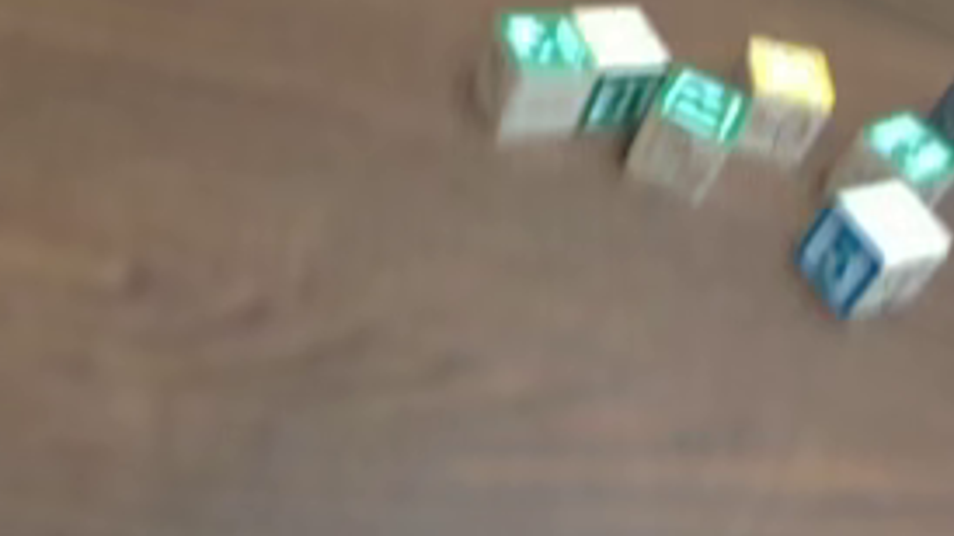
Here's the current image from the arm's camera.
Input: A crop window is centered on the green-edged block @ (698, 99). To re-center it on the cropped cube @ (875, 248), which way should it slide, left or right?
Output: right
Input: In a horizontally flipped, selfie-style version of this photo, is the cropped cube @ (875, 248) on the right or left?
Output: left
